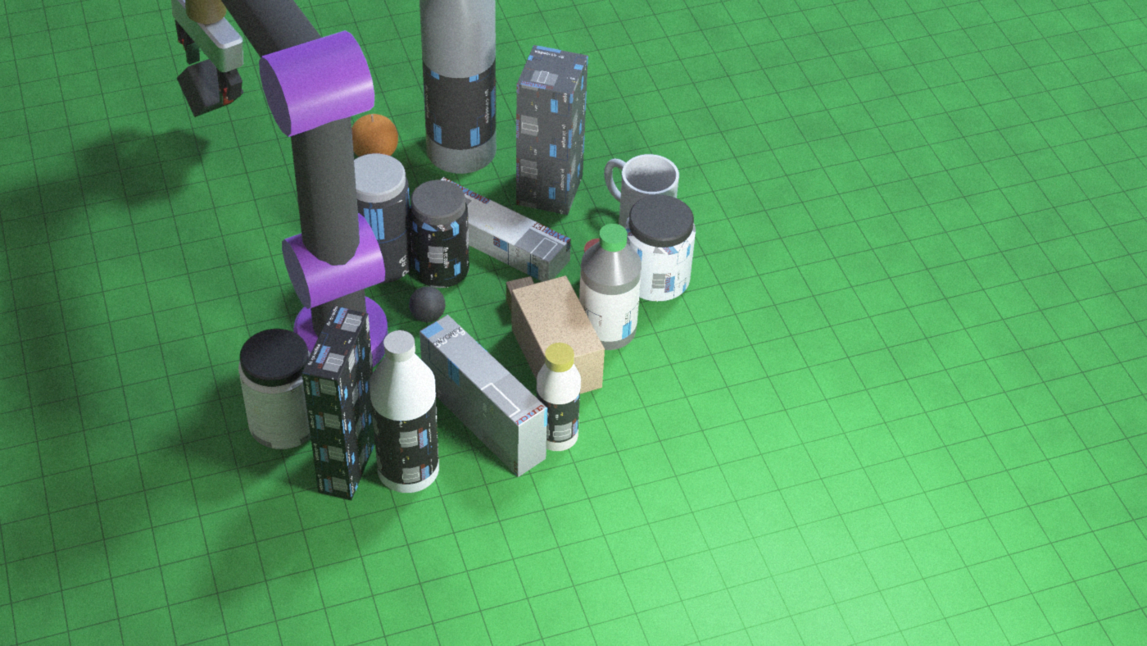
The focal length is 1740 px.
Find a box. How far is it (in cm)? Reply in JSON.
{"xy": [550, 129], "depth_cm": 202.6}
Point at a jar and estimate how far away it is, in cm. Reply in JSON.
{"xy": [662, 245], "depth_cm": 196.2}
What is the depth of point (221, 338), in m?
1.98
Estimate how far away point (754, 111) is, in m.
2.26
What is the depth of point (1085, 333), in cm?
202.1
